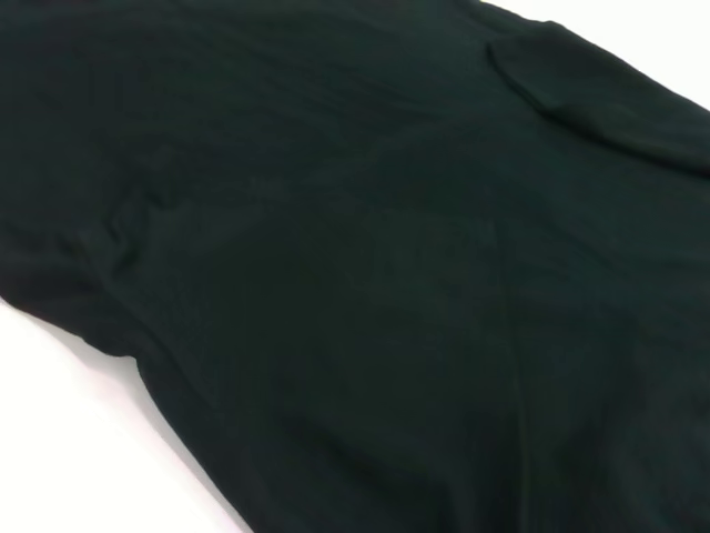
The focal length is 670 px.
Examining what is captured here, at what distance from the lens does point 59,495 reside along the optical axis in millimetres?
221

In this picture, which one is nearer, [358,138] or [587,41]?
[358,138]

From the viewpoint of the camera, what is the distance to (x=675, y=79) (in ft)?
1.784

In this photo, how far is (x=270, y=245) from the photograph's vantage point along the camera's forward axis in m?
0.324

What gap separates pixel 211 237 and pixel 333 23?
254mm

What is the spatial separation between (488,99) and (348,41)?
0.109 meters

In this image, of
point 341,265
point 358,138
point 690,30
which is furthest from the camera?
point 690,30

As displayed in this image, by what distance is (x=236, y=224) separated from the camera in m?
0.330

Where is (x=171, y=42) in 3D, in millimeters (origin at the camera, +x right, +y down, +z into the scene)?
(-114, -148, 443)

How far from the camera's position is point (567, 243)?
0.364 m

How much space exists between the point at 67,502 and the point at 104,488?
1.2 centimetres

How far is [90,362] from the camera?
10.31 inches

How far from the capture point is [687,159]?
44.0 centimetres

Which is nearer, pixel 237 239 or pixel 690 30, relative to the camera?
pixel 237 239

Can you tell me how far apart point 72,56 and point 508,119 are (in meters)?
0.278

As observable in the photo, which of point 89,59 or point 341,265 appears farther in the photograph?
point 89,59

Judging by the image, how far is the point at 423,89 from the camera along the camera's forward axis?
0.459 m

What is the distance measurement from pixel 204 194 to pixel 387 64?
7.75 inches

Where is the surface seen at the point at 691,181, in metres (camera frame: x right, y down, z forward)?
(0.219, -0.057, 0.435)

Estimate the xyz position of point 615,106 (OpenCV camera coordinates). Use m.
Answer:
(0.186, -0.115, 0.475)

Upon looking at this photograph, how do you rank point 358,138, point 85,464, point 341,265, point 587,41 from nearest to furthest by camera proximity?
point 85,464 < point 341,265 < point 358,138 < point 587,41

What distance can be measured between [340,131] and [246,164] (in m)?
0.070

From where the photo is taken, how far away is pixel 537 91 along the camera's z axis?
1.560 feet
